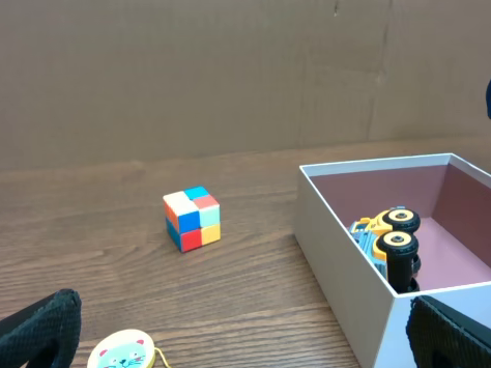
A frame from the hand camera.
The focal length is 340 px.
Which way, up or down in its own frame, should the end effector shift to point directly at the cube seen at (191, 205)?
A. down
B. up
A
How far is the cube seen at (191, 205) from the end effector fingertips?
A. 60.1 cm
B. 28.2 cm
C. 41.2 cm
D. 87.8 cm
B
